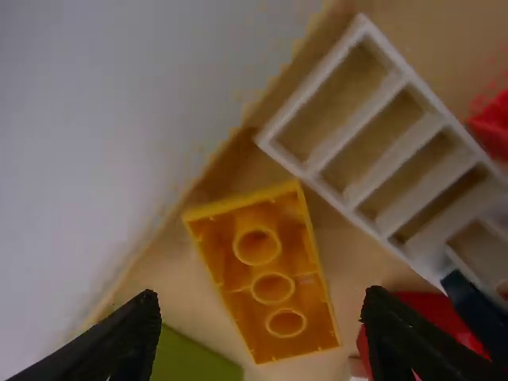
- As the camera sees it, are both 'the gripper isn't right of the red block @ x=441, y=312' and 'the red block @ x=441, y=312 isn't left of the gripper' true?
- Yes
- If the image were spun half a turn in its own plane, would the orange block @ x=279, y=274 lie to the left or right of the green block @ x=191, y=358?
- Left
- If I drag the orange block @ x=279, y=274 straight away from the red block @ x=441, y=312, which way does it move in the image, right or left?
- Left
